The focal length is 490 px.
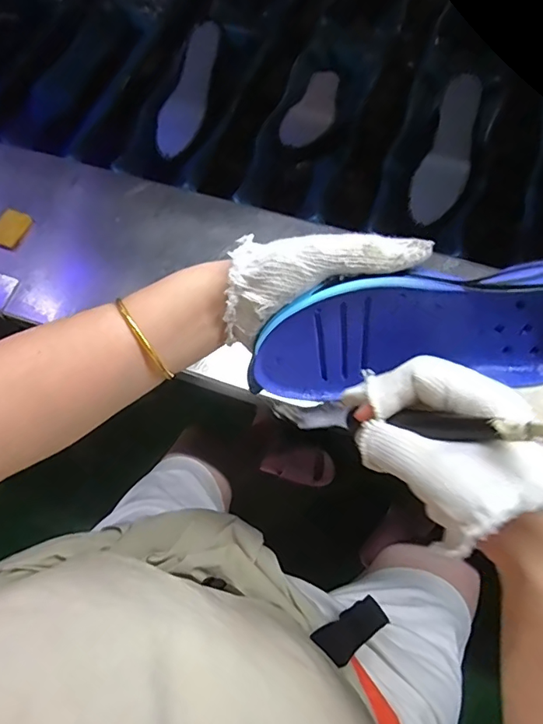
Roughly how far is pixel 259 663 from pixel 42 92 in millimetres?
898

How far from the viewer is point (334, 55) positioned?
0.854m

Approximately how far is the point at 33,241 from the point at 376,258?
0.518 meters

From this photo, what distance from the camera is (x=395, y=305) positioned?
31.0 cm

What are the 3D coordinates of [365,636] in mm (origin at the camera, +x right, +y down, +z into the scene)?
(87, 255, 456)

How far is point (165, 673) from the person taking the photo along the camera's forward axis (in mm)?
206

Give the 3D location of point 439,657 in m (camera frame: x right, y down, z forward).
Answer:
(0.170, 0.297, 0.495)

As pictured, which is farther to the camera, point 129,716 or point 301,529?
point 301,529

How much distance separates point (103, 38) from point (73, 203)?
1.372 ft

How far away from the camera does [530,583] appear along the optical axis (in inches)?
8.81

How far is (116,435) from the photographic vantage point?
3.806ft

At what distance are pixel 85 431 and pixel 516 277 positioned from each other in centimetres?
29.1

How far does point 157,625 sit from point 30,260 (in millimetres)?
534

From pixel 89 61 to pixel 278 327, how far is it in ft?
2.596

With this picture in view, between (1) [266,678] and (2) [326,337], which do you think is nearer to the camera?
(1) [266,678]

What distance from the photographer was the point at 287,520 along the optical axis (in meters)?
1.161

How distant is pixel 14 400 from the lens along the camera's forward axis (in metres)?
0.283

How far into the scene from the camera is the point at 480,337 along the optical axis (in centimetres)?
31.7

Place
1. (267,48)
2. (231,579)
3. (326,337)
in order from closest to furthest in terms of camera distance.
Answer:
(326,337), (231,579), (267,48)

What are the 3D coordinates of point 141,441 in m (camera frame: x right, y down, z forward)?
(-0.307, 0.189, 1.166)

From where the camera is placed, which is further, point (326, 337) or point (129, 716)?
point (326, 337)

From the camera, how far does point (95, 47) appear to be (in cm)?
85.4

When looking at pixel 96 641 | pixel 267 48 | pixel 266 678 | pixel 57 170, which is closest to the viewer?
pixel 96 641
